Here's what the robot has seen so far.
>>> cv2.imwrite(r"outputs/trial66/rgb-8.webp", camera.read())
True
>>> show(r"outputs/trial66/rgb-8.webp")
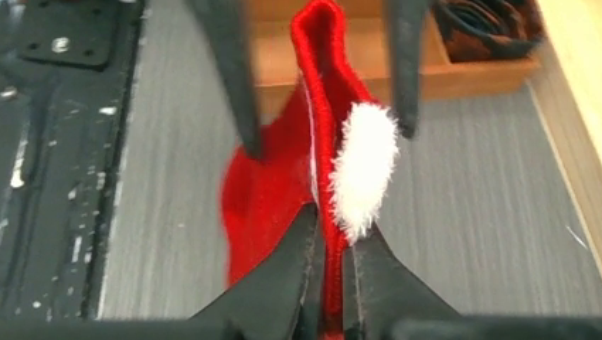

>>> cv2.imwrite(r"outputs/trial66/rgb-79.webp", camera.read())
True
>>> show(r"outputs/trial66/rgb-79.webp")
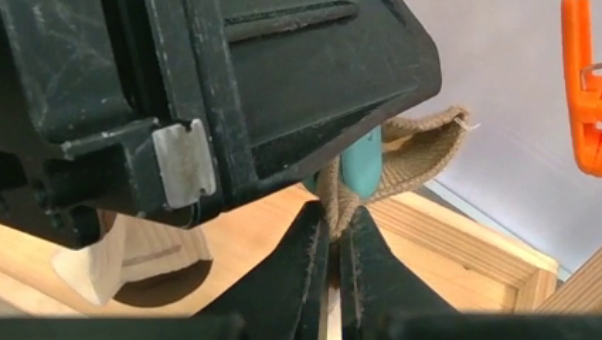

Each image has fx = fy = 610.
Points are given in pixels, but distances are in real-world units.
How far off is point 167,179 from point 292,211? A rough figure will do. It's about 491 millimeters.
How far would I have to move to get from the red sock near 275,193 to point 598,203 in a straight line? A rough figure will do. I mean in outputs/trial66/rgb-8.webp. ~395 millimeters
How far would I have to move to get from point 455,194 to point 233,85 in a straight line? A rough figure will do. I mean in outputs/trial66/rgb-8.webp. Just about 357 millimeters.
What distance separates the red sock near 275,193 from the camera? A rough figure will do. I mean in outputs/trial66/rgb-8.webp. Somewhere near 190 millimeters.
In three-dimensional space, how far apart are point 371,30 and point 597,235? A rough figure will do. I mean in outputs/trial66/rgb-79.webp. Somewhere around 519 millimeters.
